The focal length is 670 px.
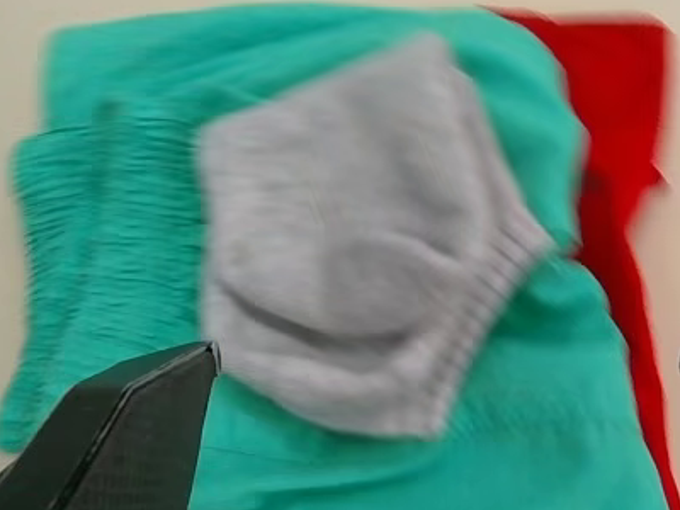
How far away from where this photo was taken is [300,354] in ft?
0.596

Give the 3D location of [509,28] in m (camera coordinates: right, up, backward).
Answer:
(0.056, 0.075, -0.221)

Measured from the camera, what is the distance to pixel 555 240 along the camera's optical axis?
18.1 cm

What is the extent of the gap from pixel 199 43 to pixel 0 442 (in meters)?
0.154

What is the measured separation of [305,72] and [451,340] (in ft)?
0.346

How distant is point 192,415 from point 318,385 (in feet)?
0.295

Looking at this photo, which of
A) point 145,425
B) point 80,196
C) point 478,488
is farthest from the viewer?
point 80,196

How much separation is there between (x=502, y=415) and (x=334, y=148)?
92 millimetres

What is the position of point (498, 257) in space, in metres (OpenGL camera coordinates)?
(0.043, -0.001, -0.176)

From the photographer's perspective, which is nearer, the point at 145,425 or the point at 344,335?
the point at 145,425

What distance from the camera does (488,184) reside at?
0.184m

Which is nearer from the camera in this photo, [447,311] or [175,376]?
[175,376]

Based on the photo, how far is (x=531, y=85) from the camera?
202mm

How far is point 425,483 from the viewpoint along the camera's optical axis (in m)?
0.175

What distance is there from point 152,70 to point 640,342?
19.8 centimetres

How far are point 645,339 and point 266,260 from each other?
0.390 ft

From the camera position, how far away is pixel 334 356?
0.179 meters

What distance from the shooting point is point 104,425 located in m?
0.070

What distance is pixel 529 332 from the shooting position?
0.585ft

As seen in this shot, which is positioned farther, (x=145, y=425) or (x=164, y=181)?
(x=164, y=181)

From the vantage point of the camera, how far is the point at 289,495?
181 millimetres

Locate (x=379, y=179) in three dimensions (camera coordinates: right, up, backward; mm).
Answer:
(12, 21, -193)

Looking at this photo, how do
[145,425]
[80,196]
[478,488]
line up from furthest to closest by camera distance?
1. [80,196]
2. [478,488]
3. [145,425]
